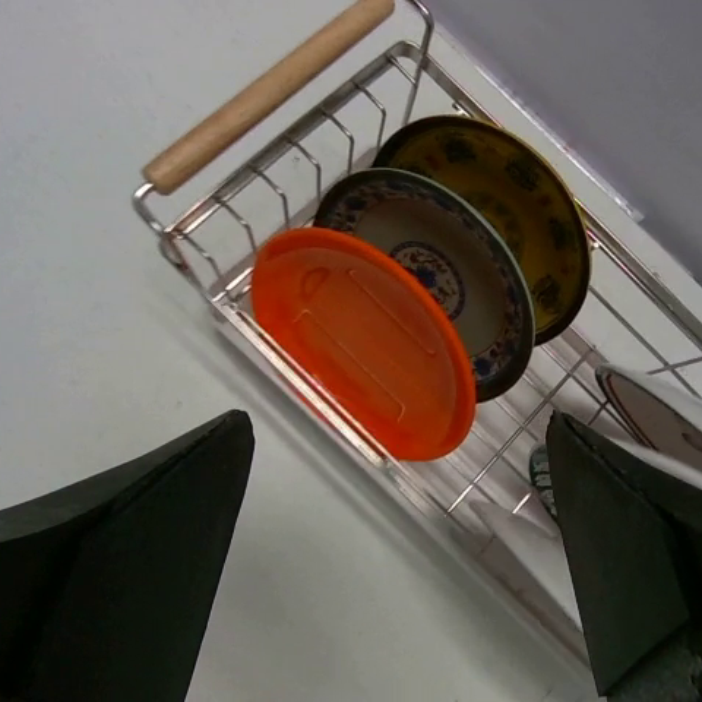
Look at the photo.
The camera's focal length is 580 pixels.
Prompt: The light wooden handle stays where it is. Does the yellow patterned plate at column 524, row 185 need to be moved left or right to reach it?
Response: Left.

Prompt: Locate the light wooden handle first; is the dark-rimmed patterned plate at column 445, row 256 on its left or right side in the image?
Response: Right.

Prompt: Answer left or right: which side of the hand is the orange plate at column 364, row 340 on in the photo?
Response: Left.

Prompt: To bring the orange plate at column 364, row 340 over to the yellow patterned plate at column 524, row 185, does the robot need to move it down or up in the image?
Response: Up.

